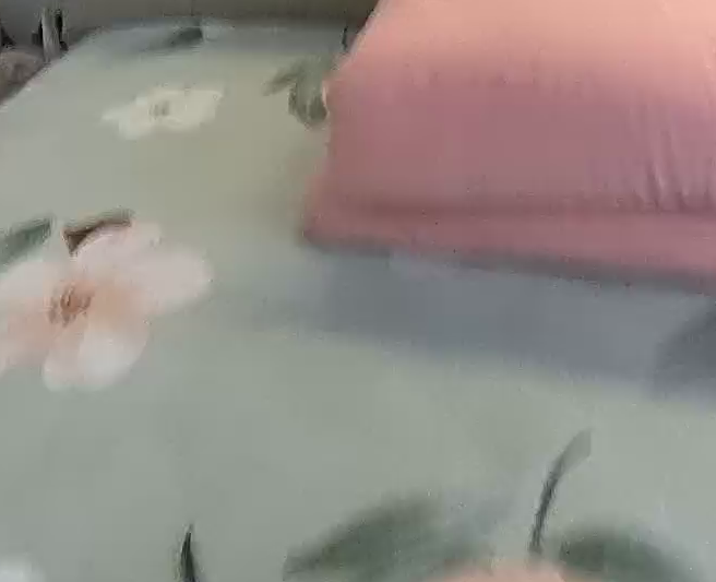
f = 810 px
Along the camera's viewing axis, point x=369, y=380 is 20.4 inches out.
Measured from the camera, point x=327, y=270 is 24.2 inches away.
Point x=660, y=161 sits 18.8 inches from the camera.
The depth of point x=189, y=284 is 24.2 inches.
The camera sees point x=46, y=500 at a depth of 18.0 inches.
From the look of it, point x=308, y=456 is 18.6 inches from the camera.
